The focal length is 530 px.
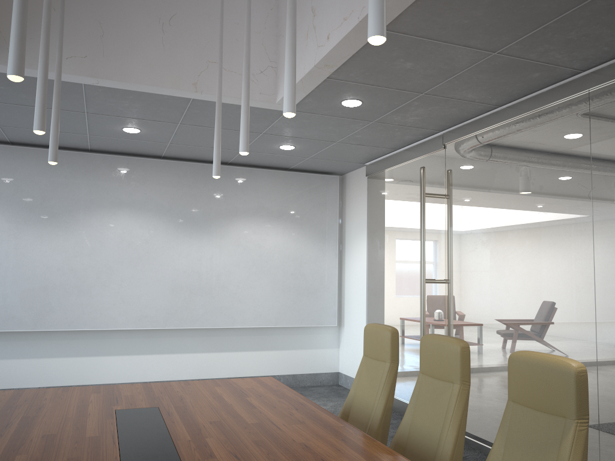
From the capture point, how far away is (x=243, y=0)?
5.32 m

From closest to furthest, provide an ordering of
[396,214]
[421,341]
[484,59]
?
[421,341] < [484,59] < [396,214]

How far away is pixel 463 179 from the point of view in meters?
5.95

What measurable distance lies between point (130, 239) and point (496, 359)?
5107 mm

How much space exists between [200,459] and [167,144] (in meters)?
5.38

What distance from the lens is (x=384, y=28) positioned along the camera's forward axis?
6.45 ft

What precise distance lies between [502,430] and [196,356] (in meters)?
6.05

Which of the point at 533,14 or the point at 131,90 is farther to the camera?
the point at 131,90

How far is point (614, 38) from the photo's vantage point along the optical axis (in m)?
3.84

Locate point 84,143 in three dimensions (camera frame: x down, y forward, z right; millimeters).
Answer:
(-1177, 7222, -3025)

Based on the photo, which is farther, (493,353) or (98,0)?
(493,353)

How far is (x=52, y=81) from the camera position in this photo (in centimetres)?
490

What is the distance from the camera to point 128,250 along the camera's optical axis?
299 inches

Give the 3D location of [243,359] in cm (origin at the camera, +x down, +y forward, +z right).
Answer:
(201, 827, -99)

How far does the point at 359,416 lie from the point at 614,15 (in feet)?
10.7

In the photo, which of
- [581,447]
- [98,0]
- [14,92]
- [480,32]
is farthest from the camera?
[14,92]

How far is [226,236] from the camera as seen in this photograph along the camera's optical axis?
8108mm

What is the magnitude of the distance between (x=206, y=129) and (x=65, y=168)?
2.38 m

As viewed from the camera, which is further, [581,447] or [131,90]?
[131,90]

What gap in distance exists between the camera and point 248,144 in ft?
12.6

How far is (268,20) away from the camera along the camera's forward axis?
17.7 feet

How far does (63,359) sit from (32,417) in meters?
4.63

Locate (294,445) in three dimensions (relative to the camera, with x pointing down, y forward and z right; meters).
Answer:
(1.09, 2.71, -0.07)
